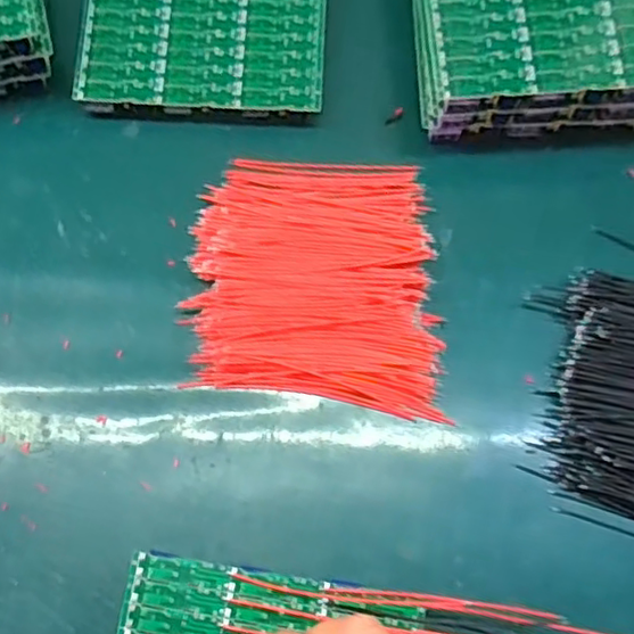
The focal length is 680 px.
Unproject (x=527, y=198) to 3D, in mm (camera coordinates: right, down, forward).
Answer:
(104, -55, 373)

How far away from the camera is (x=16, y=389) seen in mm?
313

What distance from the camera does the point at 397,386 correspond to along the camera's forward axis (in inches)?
12.79

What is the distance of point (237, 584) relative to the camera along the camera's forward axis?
0.908 ft

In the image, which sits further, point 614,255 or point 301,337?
point 614,255

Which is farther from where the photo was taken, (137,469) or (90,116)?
(90,116)

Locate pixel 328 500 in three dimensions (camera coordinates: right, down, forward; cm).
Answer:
(0.4, 8.6, 30.7)

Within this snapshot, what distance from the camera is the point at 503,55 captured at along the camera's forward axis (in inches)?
13.96

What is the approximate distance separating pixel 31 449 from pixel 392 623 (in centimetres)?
18.1

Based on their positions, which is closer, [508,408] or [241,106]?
[508,408]

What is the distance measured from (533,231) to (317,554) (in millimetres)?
193

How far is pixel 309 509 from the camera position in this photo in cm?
30.5

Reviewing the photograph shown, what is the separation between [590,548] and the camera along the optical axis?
0.308 metres

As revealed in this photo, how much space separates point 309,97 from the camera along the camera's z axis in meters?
0.371

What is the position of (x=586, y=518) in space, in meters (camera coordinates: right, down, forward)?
(0.120, 0.093, 0.314)

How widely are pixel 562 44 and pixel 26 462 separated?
31.8 cm

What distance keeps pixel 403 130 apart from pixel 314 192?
60 mm

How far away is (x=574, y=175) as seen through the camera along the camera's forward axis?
1.248 feet

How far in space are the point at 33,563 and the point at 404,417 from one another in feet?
0.602

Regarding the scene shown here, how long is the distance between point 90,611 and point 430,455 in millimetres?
170

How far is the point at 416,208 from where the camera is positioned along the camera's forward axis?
0.359m
